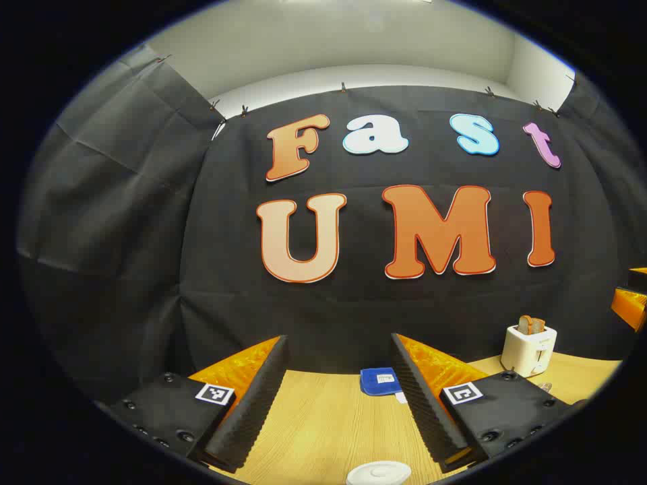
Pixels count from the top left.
The distance from the camera to the folded blue cloth seen at (x=379, y=381) comes out to 51.2cm.
Between the spot at pixel (x=263, y=223) and the spot at pixel (x=437, y=207), the one more in the foreground is the spot at pixel (x=437, y=207).
The camera sees the spot at pixel (x=302, y=250) at a depth of 69.3cm.
For the spot at pixel (x=166, y=204) versus the spot at pixel (x=407, y=121), the deeper object is the spot at pixel (x=407, y=121).
The estimated depth of the spot at pixel (x=230, y=236) from the camera is 74.0cm.
